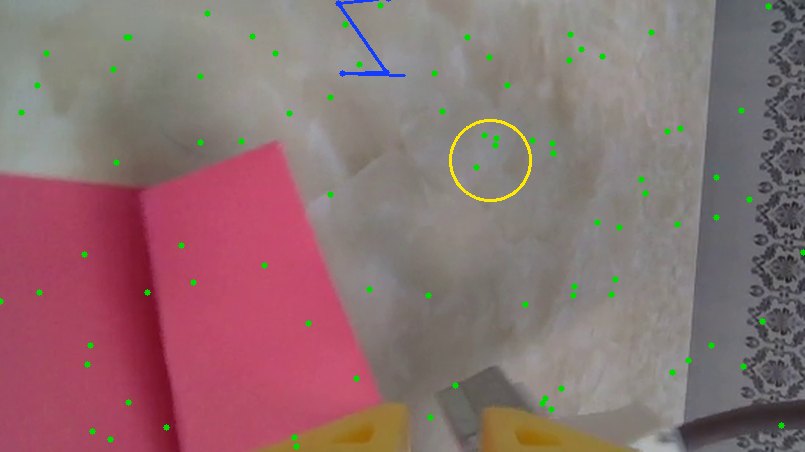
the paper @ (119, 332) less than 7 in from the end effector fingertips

yep

